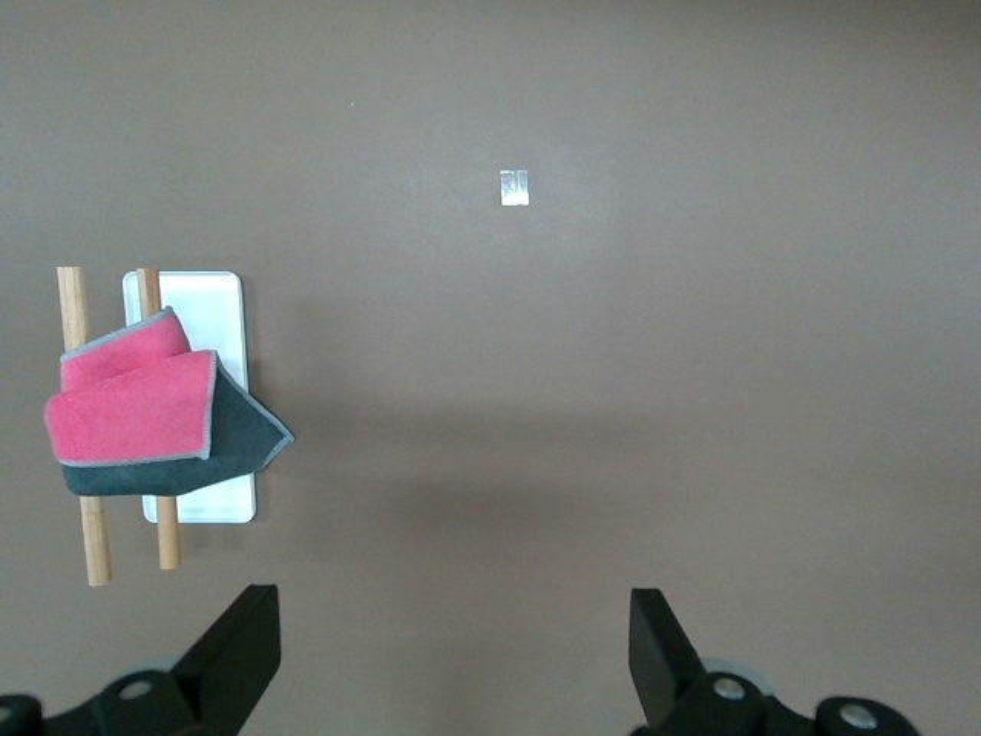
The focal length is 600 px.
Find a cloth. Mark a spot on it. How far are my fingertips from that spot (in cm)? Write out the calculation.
Where the fingertips would meet: at (458, 599), depth ≈ 16.4 cm
Cloth: at (147, 417), depth ≈ 44.5 cm
Forward = object depth - fingertip depth = 44.5 - 16.4 = 28.1 cm
Right of the fingertips ≈ -25.2 cm
Down from the fingertips ≈ -3.0 cm
Total distance = √(forward² + right² + down²) = √(28.1² + (-25.2)² + (-3.0)²) = 37.9 cm
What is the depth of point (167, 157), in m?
0.532
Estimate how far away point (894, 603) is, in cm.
59.8
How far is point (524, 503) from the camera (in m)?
0.580
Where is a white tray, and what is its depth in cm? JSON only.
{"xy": [206, 298], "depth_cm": 54.4}
